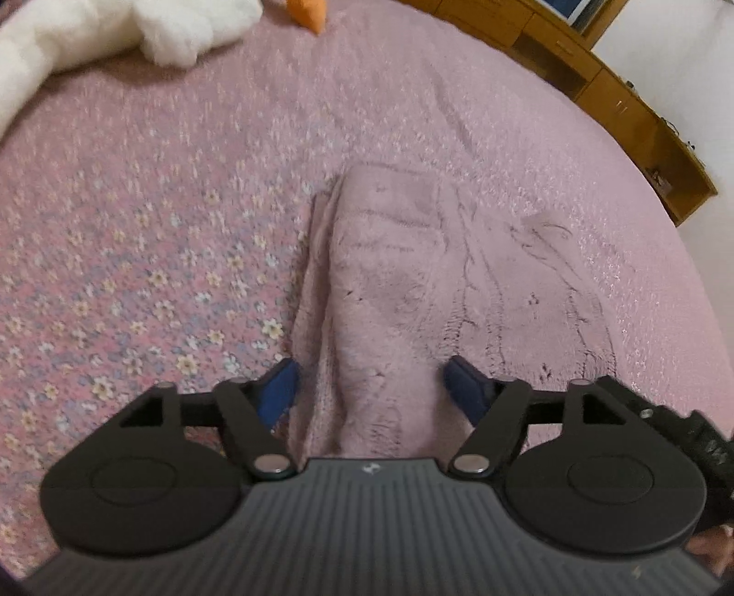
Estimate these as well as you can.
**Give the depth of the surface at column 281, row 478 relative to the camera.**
about 2.3 inches

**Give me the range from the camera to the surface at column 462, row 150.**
about 14.8 inches

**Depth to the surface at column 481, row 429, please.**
about 2.8 inches

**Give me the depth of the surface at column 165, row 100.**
about 9.2 inches

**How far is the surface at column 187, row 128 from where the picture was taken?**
about 8.9 inches

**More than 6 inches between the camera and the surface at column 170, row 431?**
no

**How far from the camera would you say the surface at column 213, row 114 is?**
about 9.7 inches

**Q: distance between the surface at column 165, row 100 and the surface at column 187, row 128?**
about 2.2 inches

